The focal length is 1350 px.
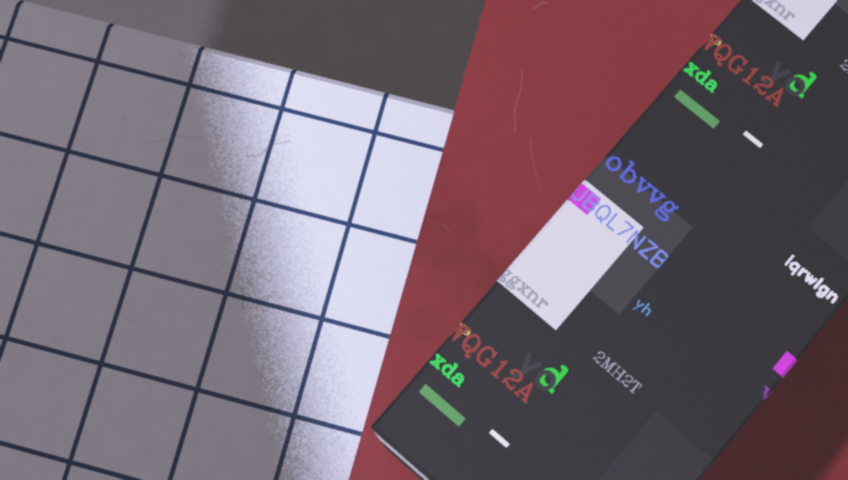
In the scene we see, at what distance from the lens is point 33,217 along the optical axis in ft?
1.38

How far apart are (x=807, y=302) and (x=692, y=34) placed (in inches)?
5.57

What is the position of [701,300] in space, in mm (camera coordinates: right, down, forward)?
(64, 14, 312)

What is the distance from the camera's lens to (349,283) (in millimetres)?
415

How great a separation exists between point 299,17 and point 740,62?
1.06 m

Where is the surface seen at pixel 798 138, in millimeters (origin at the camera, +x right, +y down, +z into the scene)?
(88, -24, 319)

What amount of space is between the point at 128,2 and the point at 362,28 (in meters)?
0.24

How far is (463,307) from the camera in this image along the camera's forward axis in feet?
1.35

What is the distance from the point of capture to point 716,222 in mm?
315

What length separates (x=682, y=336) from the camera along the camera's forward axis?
31.0 centimetres

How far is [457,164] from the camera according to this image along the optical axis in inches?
16.55

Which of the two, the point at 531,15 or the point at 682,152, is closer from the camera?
the point at 682,152

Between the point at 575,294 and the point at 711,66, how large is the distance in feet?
0.21

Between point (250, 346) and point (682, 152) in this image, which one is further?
point (250, 346)

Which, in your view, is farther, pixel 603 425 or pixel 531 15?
pixel 531 15

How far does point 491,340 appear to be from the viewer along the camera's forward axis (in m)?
0.31

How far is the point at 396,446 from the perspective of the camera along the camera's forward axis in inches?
12.04

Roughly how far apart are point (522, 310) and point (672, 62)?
0.481 feet

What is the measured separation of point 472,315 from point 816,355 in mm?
145

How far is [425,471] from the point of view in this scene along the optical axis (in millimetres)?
305

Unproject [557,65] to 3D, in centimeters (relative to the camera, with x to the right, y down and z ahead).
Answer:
(4.2, -5.5, 42.7)
